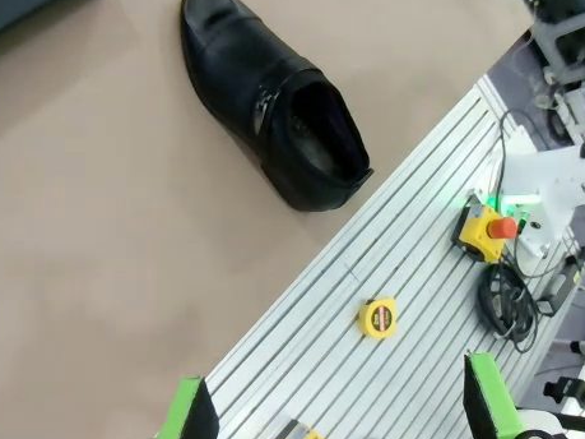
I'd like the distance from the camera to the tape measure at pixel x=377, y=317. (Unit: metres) approximately 0.681 metres
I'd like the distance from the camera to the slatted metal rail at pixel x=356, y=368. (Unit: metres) approximately 0.675 metres
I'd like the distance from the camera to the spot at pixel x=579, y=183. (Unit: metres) approximately 0.697 metres
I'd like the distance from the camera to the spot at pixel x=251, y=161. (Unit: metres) approximately 0.480 metres
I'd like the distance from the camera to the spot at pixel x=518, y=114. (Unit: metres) approximately 2.178 metres
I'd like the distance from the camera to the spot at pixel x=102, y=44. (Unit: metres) approximately 0.416 metres
